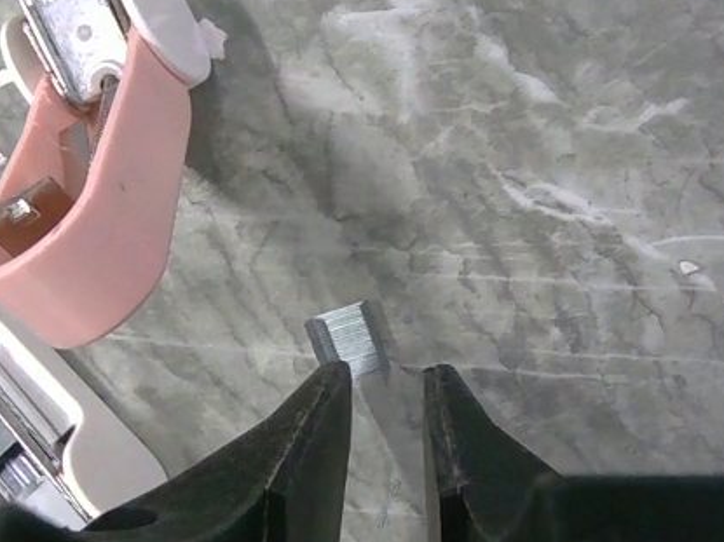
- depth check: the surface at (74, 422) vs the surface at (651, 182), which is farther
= surface at (74, 422)
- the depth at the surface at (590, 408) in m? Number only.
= 0.153
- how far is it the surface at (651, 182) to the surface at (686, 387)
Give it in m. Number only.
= 0.042
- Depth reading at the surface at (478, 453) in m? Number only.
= 0.094
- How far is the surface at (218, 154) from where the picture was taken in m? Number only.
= 0.159
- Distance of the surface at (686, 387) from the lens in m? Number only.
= 0.148
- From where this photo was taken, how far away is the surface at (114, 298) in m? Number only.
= 0.100
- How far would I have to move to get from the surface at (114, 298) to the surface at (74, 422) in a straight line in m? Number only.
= 0.077
